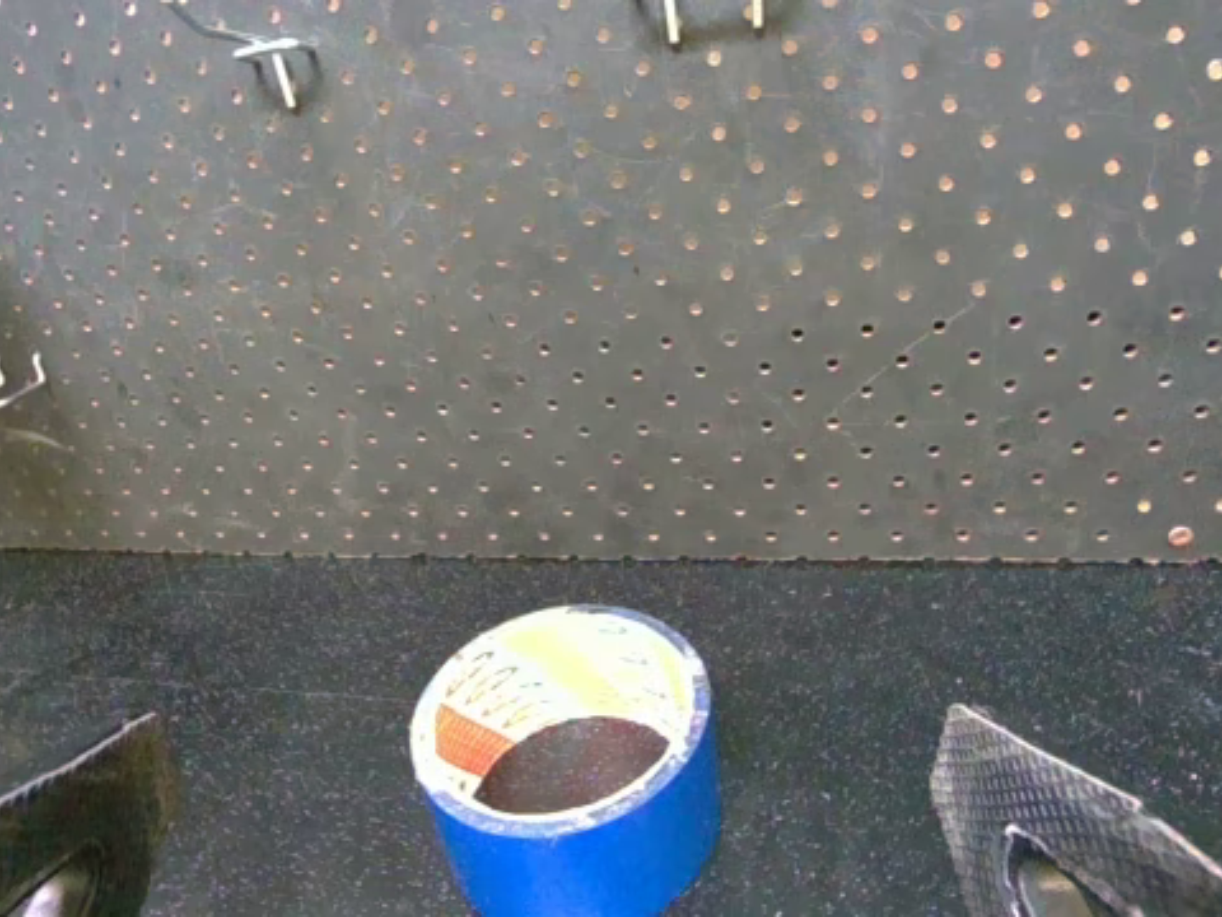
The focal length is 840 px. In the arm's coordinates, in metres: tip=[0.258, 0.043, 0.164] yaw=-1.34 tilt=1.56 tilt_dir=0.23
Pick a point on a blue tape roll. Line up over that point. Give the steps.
Blue tape roll: pixel (604, 857)
Where the gripper would land: below the image
Gap right in the image ≈ -0.007 m
Gap up in the image ≈ 0.070 m
Image right, in the arm's axes = (cos(yaw), sin(yaw)) = (cos(-1.34), sin(-1.34)) = (0.229, -0.973)
Image up, in the arm's axes = (-sin(yaw), cos(yaw)) = (0.973, 0.229)
Move = gap right × image right + gap up × image up = -0.007 × (0.229, -0.973) + 0.070 × (0.973, 0.229) = (0.067, 0.023) m
Target = tip + move = (0.258, 0.043) + (0.067, 0.023) = (0.325, 0.066) m
Distance to move = √(0.067² + 0.023²) = 0.071 m
Lined up before the move (within 0.02 m)? 0.071 ≥ 0.02, so no
